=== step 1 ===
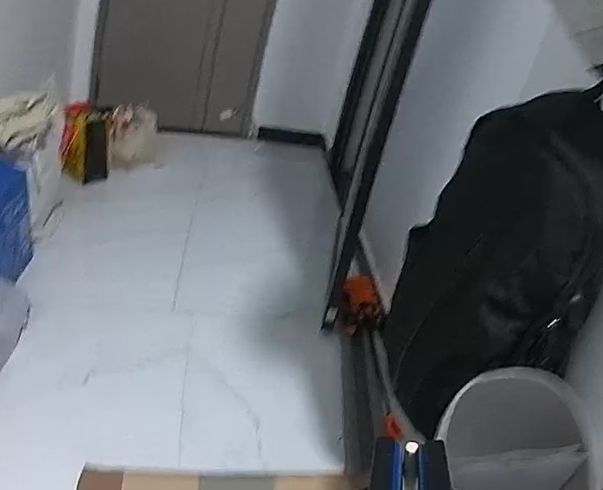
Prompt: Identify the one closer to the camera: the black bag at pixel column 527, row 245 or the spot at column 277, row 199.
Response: the black bag at pixel column 527, row 245

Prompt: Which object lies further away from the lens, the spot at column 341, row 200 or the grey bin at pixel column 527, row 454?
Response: the spot at column 341, row 200

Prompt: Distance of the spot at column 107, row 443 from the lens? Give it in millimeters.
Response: ~836 mm

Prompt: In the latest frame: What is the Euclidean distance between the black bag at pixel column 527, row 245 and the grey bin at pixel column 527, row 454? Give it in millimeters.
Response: ~248 mm

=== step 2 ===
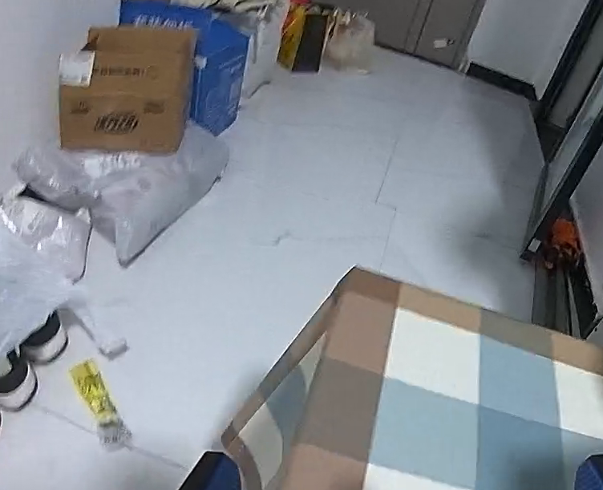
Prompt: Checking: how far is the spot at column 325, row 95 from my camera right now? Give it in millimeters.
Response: ~1683 mm

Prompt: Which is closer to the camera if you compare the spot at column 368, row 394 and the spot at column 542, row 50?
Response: the spot at column 368, row 394

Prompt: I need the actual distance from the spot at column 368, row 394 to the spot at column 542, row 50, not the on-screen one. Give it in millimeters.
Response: ~2361 mm

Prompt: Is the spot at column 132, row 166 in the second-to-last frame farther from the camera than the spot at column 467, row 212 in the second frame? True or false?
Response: true

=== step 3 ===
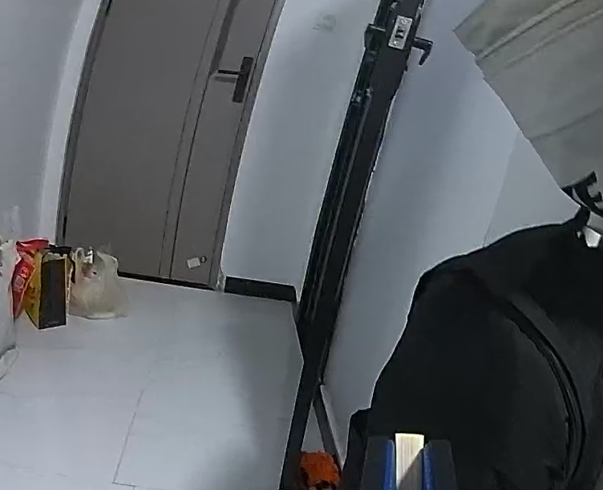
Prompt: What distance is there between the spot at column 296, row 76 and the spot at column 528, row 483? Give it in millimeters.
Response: ~2150 mm

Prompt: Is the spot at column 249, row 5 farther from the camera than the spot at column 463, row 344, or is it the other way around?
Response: the spot at column 249, row 5

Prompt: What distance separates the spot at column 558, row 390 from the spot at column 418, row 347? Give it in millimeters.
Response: ~156 mm

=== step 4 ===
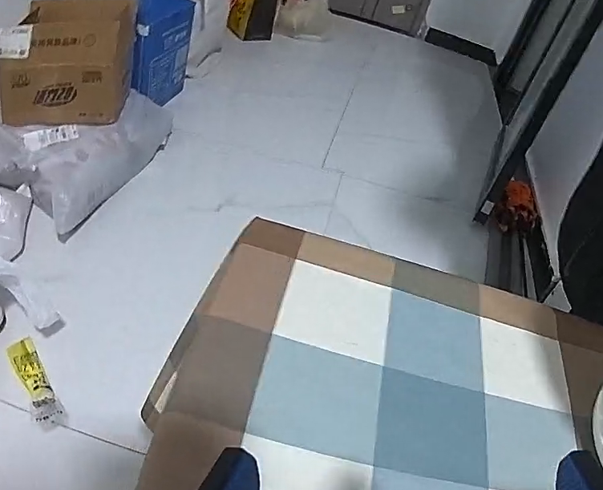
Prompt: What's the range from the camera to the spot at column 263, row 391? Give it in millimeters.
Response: ~237 mm

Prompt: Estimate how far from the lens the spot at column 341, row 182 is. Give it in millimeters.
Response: ~1152 mm

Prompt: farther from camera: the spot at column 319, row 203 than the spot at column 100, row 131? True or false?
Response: true

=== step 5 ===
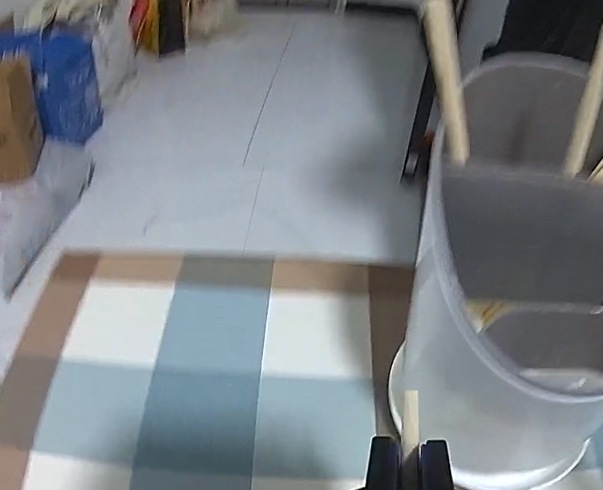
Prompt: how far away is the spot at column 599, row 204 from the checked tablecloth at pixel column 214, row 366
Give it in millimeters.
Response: ~231 mm

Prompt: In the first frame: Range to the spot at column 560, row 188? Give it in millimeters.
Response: ~425 mm

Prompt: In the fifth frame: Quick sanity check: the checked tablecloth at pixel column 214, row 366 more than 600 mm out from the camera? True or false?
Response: false

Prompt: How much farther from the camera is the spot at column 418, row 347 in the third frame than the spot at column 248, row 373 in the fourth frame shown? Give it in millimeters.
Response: 175 mm

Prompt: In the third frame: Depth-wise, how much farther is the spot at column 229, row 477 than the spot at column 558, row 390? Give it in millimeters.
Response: ~792 mm

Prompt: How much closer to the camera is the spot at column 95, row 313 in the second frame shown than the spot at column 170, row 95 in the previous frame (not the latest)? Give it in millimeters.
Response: 574 mm

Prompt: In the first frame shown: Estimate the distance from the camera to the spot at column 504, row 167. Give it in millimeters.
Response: ~499 mm

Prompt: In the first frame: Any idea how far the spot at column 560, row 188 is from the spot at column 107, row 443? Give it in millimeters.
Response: ~856 mm

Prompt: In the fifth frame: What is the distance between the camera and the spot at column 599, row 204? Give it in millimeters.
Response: ~178 mm

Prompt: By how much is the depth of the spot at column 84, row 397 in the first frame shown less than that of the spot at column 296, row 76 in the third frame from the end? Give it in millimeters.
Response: 1272 mm

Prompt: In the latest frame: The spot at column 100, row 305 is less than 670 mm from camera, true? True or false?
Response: true

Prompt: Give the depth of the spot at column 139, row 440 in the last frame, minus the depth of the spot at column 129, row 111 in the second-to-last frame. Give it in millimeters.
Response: -748 mm

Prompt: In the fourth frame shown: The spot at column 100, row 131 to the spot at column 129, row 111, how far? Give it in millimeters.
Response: ~109 mm

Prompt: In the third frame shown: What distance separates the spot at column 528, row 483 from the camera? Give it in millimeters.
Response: ~267 mm

